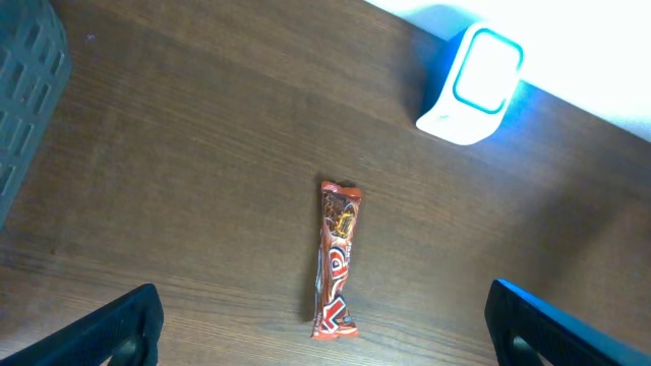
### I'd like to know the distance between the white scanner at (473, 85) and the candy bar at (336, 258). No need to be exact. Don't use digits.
Twenty-six centimetres.

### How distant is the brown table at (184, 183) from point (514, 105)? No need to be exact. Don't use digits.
Forty-eight centimetres.

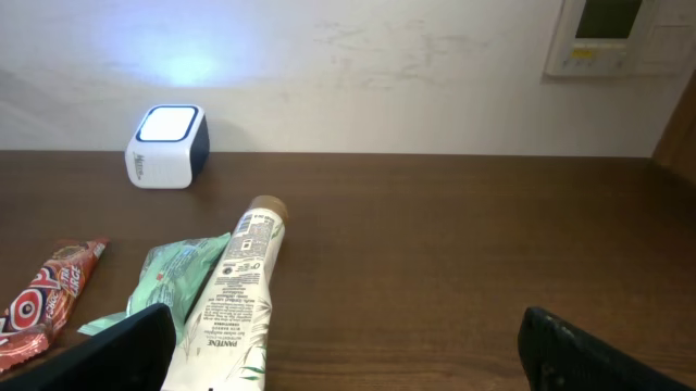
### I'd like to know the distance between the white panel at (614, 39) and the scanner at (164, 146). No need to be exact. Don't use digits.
Sixty-nine centimetres.

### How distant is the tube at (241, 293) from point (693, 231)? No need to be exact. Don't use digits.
Fifty-four centimetres.

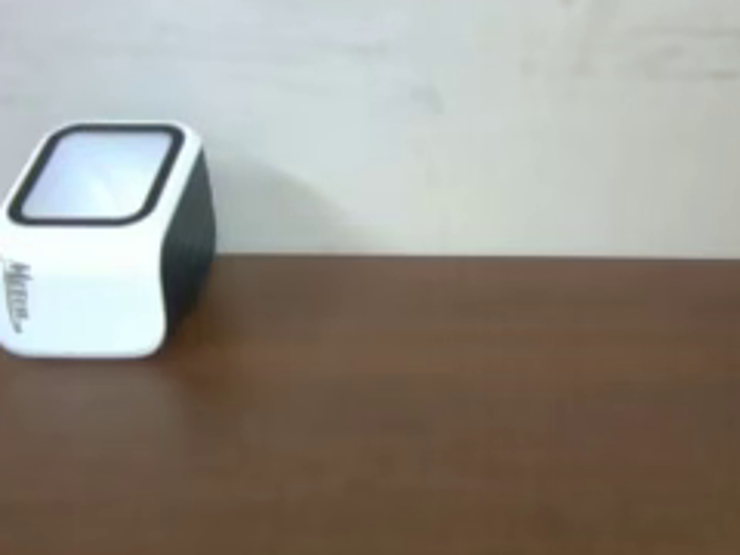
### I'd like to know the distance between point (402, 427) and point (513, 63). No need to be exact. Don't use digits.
Twenty-four centimetres.

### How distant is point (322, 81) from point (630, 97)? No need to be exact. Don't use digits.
Eighteen centimetres.

